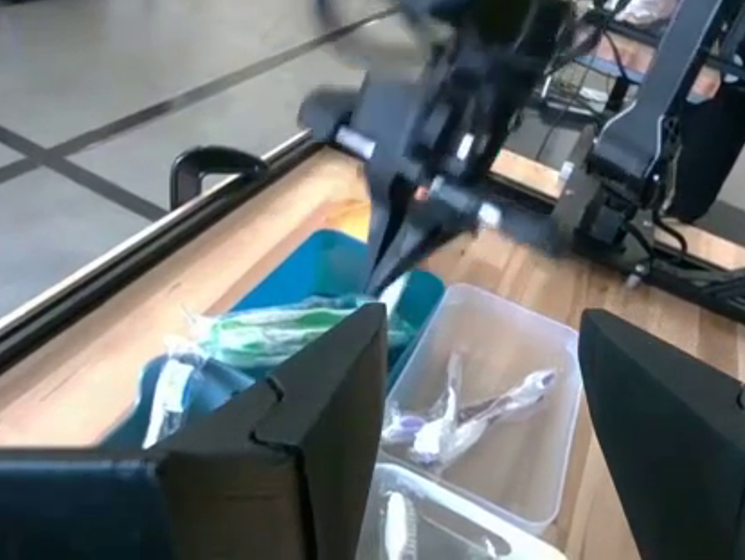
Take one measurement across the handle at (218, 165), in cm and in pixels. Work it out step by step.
Actual size ≈ 8.9 cm
Opposite edges: (170, 184), (249, 154)
Apparent size = √((249 − 170)² + (184 − 154)²) = 85 px
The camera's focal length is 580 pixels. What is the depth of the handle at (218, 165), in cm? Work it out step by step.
Depth = focal length × actual size / apparent size = 580 × 8.9 / 85 = 60.7 cm
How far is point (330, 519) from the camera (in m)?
0.069
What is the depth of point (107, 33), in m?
2.858
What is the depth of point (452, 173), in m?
0.333
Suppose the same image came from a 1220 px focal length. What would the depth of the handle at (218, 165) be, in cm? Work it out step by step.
Depth = focal length × actual size / apparent size = 1220 × 8.9 / 85 = 127.7 cm
